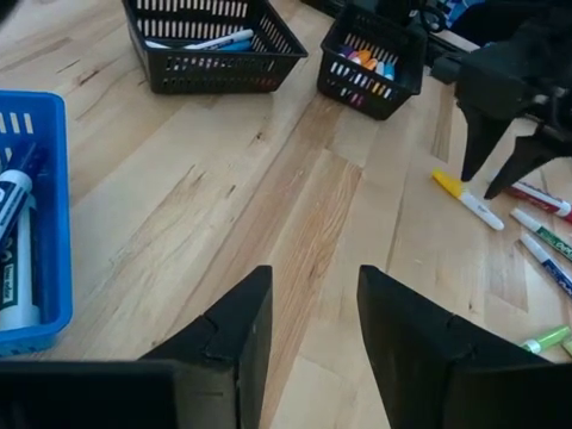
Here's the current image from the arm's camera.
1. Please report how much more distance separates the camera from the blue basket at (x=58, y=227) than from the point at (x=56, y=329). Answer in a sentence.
Relative to the camera, the blue basket at (x=58, y=227) is deeper than the point at (x=56, y=329) by 2.7 cm.
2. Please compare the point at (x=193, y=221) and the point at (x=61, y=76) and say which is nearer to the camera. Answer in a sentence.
Of the point at (x=193, y=221) and the point at (x=61, y=76), the camera is closer to the point at (x=193, y=221).
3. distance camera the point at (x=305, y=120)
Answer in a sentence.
By my estimate, the point at (x=305, y=120) is 39.5 cm from the camera.
